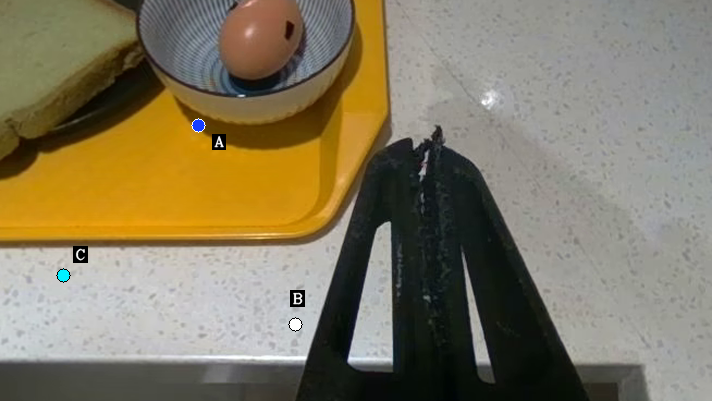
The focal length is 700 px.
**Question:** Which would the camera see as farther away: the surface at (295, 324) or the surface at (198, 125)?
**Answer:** The surface at (198, 125)

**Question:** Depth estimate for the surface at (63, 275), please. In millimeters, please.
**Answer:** 357 millimeters

